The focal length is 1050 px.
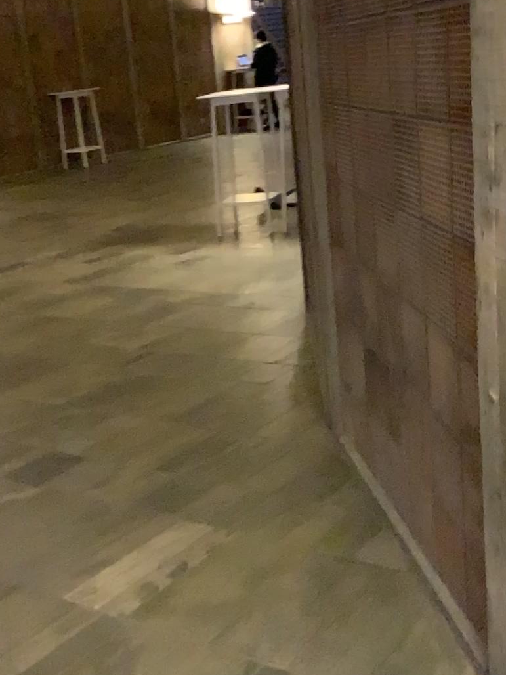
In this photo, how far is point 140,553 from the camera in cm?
337

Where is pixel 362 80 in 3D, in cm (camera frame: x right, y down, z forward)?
(31, -73, 302)

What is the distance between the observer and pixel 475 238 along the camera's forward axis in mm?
2166

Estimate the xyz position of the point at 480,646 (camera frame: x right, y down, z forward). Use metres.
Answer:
(0.54, 0.74, 2.49)

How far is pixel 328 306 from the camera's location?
3.78 m

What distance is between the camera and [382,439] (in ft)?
11.2

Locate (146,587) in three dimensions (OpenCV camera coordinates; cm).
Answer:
(-32, 76, 314)

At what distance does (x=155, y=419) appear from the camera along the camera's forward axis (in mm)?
4579

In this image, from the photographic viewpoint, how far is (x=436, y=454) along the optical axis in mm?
2775

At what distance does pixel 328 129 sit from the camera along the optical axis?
3482mm

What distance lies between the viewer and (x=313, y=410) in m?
4.45

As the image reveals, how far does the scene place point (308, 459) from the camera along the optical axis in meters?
4.01
